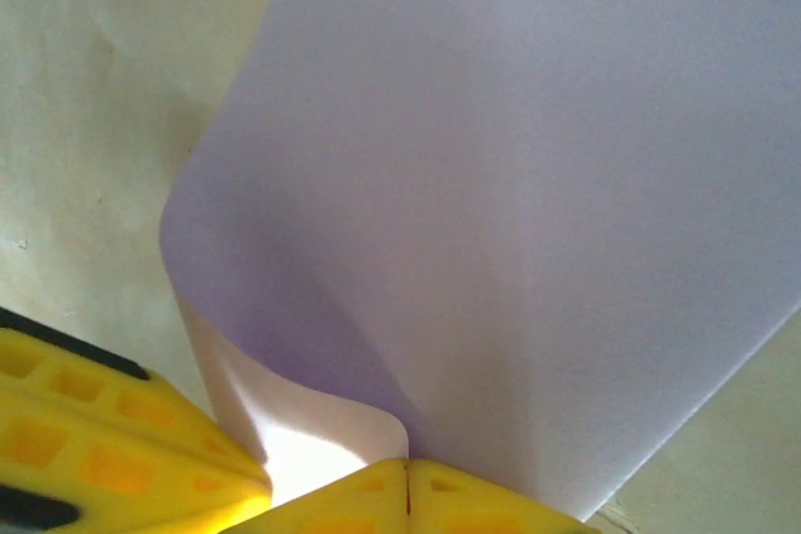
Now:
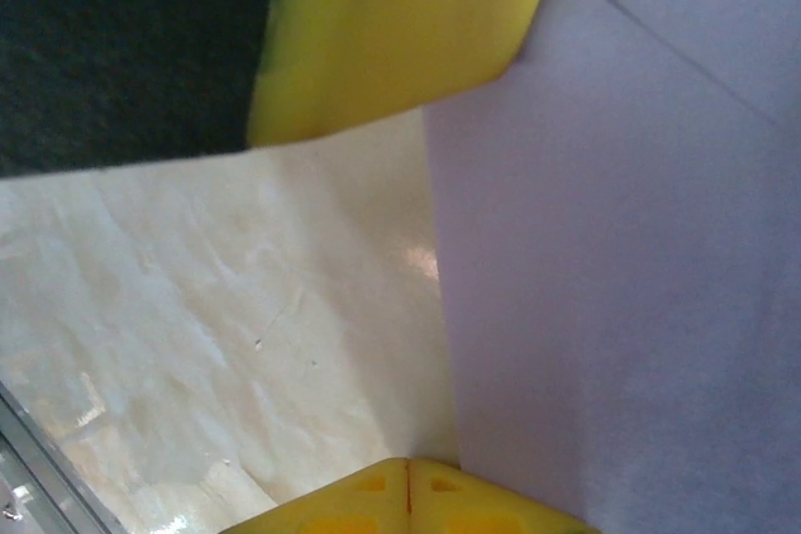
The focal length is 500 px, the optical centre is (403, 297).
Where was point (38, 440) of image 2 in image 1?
out of view
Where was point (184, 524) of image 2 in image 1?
out of view
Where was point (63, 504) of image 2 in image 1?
out of view
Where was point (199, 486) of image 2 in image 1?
out of view
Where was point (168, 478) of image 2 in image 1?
out of view
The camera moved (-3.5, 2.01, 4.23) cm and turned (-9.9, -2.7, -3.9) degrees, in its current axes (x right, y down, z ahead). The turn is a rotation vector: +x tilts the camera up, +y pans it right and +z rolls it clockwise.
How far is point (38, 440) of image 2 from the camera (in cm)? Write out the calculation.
In image 1: out of view, so can't triangulate
Estimated depth: about 22.0 cm
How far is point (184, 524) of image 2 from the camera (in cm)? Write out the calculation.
In image 1: out of view, so can't triangulate
Estimated depth: about 15.7 cm
